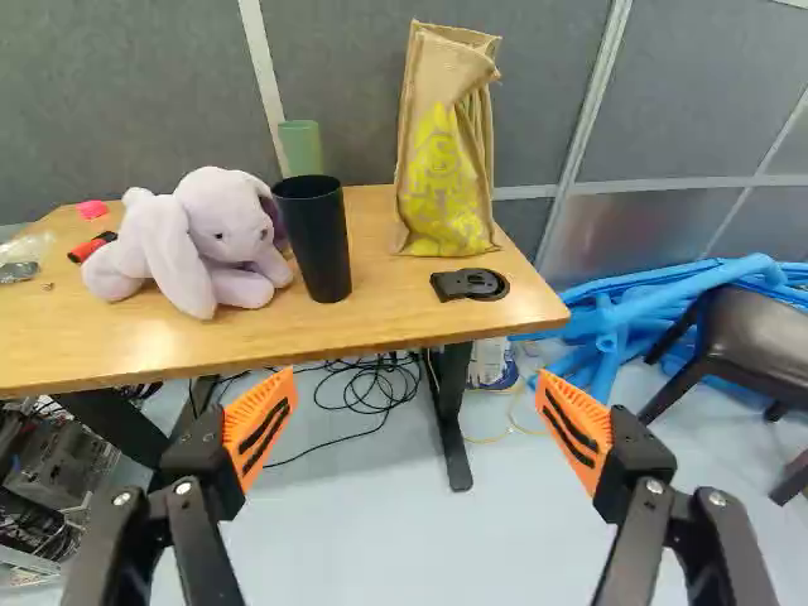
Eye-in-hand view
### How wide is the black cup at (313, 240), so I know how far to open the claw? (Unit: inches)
approx. 2.9 inches

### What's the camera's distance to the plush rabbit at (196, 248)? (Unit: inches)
approx. 15.1 inches

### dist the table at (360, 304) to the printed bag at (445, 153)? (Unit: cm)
approx. 25.1 centimeters

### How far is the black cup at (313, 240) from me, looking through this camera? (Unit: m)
approx. 0.385 meters

